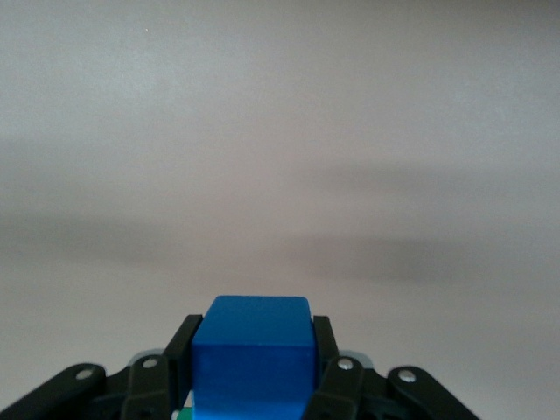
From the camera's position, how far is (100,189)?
41.4 cm

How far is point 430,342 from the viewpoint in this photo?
1.513ft

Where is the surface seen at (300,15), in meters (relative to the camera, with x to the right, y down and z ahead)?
(0.020, -0.209, 0.359)

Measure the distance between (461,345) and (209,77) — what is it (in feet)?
1.558

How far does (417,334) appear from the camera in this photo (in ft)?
1.503

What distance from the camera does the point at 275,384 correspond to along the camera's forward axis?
131mm

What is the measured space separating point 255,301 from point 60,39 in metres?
0.389

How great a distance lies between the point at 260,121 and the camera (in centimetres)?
38.9

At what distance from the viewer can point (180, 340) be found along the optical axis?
132 mm

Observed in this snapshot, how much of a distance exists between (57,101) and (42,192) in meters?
0.114

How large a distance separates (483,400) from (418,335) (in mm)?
150

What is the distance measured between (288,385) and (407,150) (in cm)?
33.0

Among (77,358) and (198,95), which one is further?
(77,358)

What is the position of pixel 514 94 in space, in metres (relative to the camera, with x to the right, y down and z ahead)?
(0.259, -0.131, 0.374)

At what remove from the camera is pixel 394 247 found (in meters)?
0.425

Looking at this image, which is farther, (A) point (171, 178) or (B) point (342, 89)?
(A) point (171, 178)

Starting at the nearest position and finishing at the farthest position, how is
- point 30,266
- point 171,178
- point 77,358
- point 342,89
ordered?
point 342,89 < point 171,178 < point 30,266 < point 77,358

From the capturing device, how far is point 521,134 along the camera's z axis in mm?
386

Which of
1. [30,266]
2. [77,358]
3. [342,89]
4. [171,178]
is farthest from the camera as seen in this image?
[77,358]

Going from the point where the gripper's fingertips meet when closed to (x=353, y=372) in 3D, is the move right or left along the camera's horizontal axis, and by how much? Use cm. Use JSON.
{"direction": "right", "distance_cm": 3.4}

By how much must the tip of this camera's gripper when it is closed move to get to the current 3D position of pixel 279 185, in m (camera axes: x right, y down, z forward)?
(0.008, -0.090, 0.244)

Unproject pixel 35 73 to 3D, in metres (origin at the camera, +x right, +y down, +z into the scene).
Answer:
(-0.280, -0.156, 0.380)

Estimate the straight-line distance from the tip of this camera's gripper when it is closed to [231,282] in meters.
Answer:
0.287

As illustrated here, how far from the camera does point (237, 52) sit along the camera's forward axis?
370mm

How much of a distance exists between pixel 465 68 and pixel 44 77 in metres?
0.472

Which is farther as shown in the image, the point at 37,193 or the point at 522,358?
the point at 522,358

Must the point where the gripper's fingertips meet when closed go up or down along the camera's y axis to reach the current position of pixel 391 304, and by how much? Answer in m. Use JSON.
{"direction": "down", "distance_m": 0.063}
